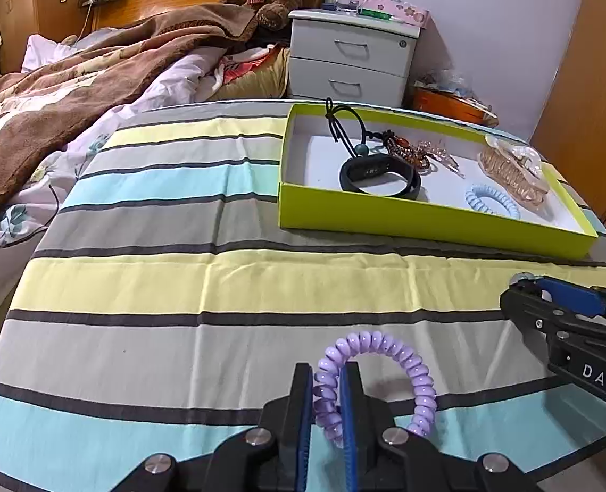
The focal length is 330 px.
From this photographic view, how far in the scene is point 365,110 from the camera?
0.303 meters

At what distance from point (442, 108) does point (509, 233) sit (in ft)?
3.663

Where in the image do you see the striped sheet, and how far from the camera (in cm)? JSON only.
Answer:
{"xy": [171, 282], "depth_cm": 18.0}

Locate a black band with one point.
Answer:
[381,176]

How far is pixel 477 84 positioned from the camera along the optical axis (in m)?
1.172

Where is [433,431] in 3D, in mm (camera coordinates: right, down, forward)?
(61, 86, 127)

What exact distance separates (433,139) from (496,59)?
123.5 cm

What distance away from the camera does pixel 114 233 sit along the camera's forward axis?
0.207m

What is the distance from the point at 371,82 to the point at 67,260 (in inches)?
39.45

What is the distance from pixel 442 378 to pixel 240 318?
4.36 inches

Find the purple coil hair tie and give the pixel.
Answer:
(383,378)

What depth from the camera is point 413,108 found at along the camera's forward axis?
3.747 feet

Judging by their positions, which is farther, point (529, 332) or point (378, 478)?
point (529, 332)

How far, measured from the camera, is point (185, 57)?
0.687m

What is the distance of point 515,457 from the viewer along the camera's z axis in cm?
11.3

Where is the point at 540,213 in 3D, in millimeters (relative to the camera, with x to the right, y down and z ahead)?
(240, -41, 269)

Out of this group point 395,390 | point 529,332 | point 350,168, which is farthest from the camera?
point 350,168

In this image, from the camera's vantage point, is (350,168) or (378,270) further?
(350,168)

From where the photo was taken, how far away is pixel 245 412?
13.1 cm

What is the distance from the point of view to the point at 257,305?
173 mm
